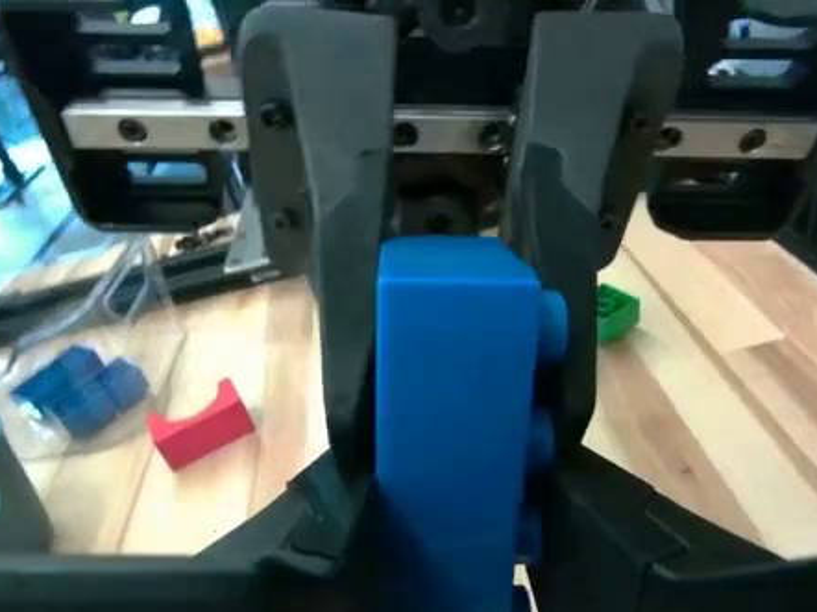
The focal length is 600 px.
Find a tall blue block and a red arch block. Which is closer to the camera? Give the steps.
Tall blue block: pixel (461, 317), depth ≈ 7.1 cm
Red arch block: pixel (191, 437), depth ≈ 39.1 cm
Depths: 7.1 < 39.1
Answer: tall blue block
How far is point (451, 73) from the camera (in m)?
0.13
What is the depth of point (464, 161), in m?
0.15
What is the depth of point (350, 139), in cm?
10.2
